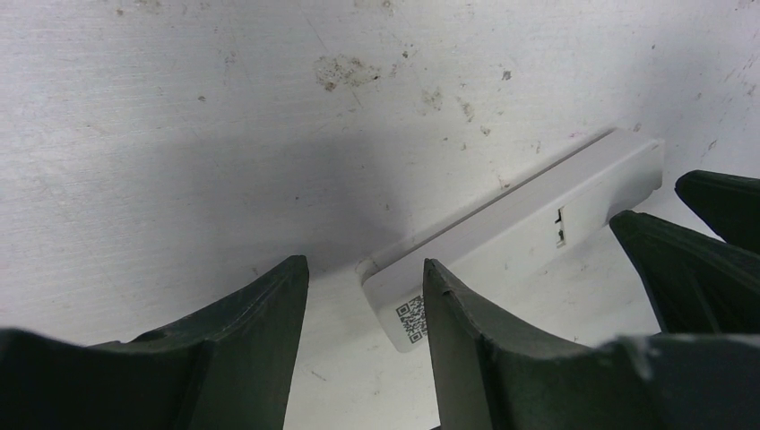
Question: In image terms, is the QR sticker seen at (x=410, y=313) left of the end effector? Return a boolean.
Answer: false

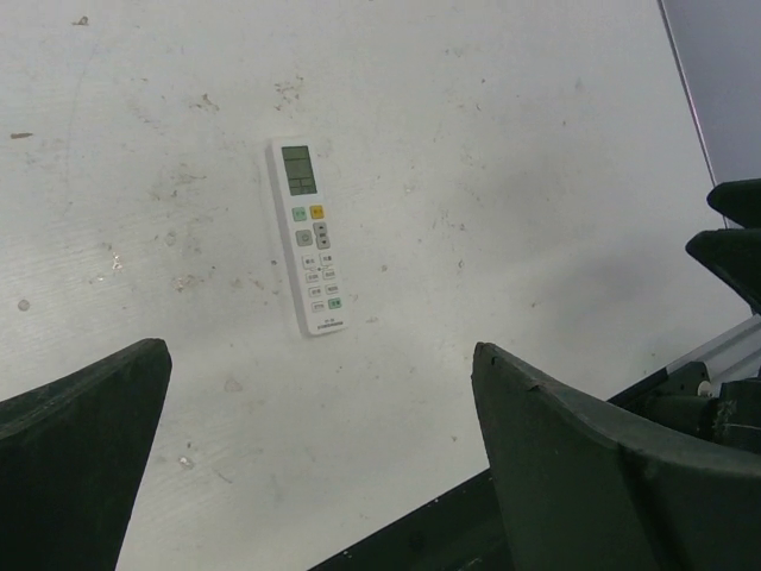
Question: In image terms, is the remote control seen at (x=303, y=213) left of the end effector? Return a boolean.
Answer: true

